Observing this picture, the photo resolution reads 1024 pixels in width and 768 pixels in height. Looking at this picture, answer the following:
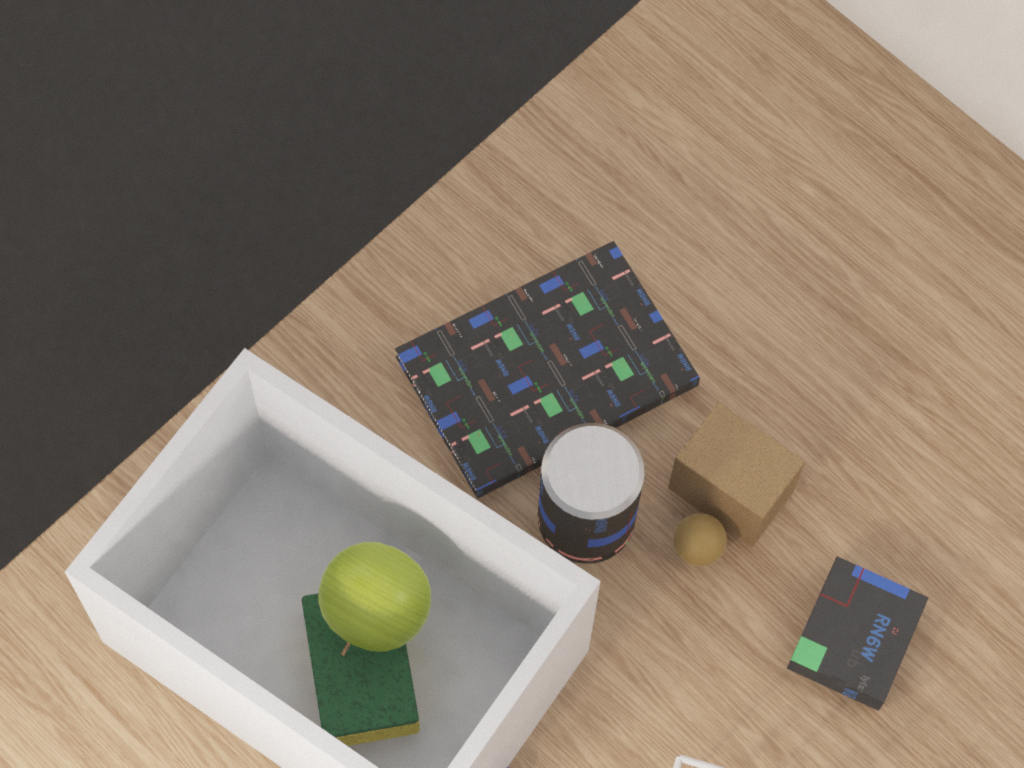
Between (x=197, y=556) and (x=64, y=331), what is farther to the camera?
(x=64, y=331)

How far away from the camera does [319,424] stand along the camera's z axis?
157.3 centimetres

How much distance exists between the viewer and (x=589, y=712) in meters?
1.65

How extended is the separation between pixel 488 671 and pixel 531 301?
29.7cm

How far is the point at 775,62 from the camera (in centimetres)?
186.9

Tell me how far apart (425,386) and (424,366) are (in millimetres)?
17

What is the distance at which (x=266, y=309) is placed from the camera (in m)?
2.47

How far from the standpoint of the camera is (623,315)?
5.772ft

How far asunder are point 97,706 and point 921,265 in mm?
730

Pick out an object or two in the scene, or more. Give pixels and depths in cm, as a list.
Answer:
- ball [700,539]: 166.5 cm
- can [589,492]: 160.2 cm

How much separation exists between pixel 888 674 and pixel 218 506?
512 mm

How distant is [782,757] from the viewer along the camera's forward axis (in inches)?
64.66

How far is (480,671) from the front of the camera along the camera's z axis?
1660 mm

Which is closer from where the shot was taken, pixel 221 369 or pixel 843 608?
pixel 843 608

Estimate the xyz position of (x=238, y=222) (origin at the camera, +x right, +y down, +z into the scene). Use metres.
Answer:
(-0.306, -0.181, 2.510)

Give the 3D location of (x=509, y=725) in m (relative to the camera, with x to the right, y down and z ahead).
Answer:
(-0.002, 0.231, 1.520)

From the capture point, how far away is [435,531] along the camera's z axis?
161.5cm

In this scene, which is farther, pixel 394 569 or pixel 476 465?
pixel 476 465
